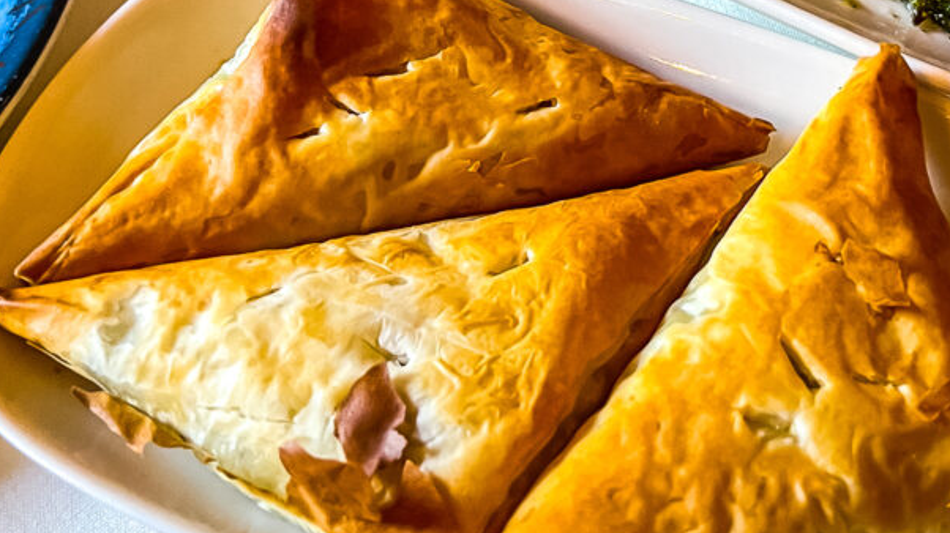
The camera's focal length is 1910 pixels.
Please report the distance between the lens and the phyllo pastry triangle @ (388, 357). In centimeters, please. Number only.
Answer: 29.2
